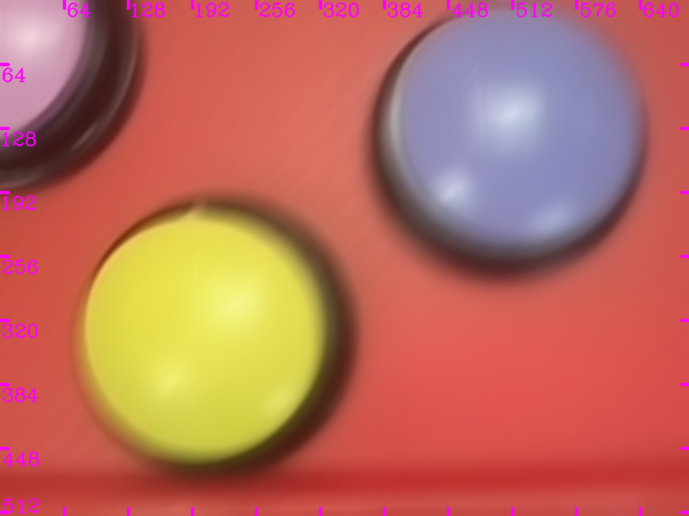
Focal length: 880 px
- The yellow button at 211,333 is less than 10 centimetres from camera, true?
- no
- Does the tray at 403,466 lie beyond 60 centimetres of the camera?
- no
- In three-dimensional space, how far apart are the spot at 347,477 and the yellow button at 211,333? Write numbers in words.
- seven centimetres
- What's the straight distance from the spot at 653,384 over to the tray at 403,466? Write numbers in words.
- nine centimetres
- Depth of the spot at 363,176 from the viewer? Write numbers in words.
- twenty-nine centimetres
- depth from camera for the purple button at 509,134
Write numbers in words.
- twenty-six centimetres
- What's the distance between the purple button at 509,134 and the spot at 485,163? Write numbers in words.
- one centimetre
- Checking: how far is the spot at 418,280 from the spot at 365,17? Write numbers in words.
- nine centimetres
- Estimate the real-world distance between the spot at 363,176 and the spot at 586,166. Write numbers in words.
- seven centimetres
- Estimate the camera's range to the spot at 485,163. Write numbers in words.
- twenty-six centimetres
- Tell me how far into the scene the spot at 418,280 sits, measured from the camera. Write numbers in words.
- twenty-nine centimetres
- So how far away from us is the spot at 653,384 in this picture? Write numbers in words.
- twenty-eight centimetres
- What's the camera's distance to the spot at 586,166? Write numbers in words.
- twenty-six centimetres
